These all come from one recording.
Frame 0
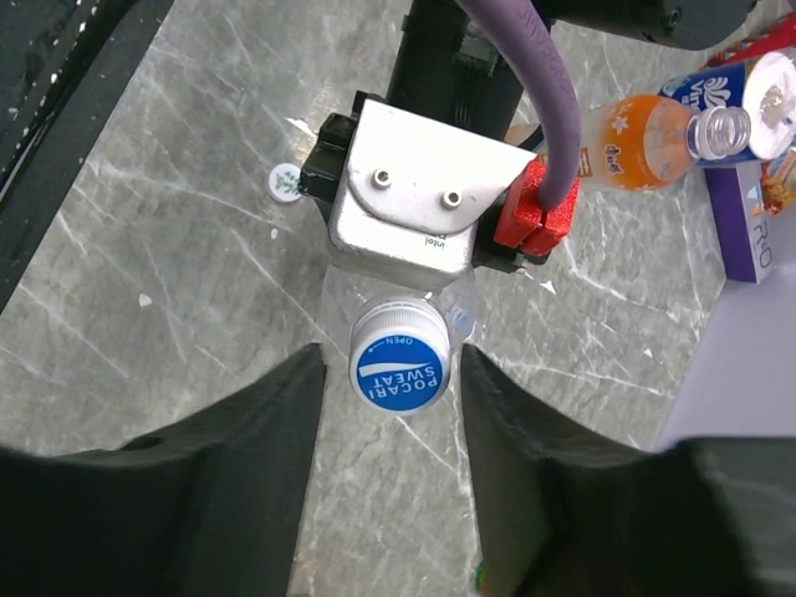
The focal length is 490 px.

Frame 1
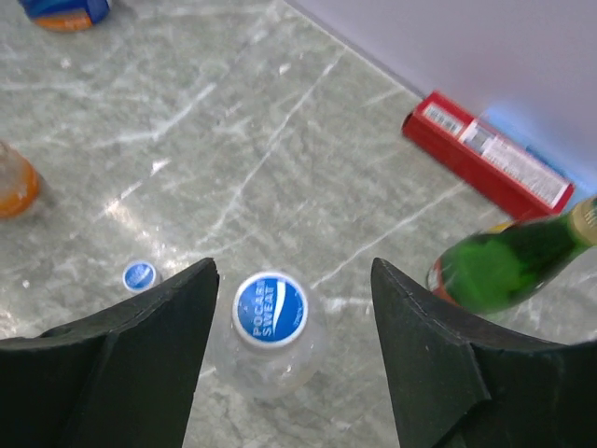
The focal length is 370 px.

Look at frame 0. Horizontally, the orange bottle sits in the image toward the right.
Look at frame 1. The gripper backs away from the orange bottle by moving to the right.
